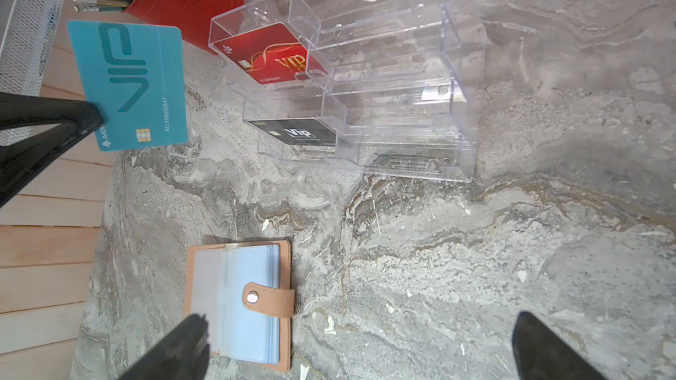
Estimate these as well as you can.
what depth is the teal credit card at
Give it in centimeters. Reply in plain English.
The estimated depth of the teal credit card from the camera is 19.5 cm.
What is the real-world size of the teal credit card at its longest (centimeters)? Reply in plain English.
From one end to the other, the teal credit card is roughly 8.0 cm.
